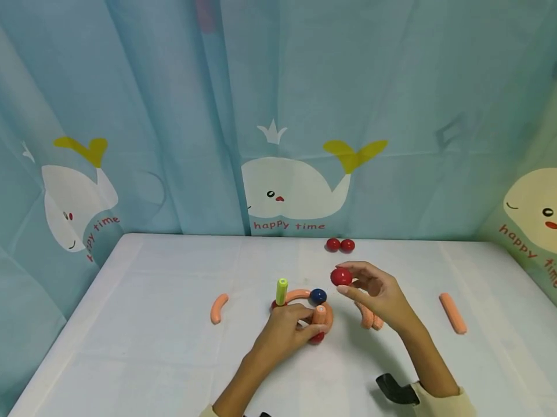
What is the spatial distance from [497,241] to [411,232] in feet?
0.705

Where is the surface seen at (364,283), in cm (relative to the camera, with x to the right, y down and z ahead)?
(15.4, 15.1, 51.3)

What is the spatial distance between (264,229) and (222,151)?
0.268 m

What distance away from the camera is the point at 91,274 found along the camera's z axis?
0.615m

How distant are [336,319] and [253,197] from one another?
0.331m

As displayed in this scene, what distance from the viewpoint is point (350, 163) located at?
0.565 metres

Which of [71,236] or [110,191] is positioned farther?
[110,191]

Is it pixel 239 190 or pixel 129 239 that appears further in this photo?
pixel 129 239

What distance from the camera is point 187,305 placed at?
578 mm

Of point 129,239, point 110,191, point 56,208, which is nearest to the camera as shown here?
point 56,208

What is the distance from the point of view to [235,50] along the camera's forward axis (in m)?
0.398

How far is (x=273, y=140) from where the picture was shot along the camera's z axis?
0.501 meters

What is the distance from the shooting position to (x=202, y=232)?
746mm

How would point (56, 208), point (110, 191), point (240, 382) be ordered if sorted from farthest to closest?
point (110, 191) > point (56, 208) > point (240, 382)

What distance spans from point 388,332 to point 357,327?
0.188ft

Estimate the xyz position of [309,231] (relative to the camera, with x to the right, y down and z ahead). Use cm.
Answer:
(8.0, 6.8, 73.6)

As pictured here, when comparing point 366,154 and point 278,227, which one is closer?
point 366,154

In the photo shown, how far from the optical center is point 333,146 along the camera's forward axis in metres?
0.525

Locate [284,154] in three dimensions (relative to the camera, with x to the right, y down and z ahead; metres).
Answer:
(0.010, -0.113, 0.525)

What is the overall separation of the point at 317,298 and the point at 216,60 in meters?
0.536

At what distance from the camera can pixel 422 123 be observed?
508 mm

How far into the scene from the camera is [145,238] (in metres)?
0.728

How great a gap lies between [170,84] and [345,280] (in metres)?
0.471
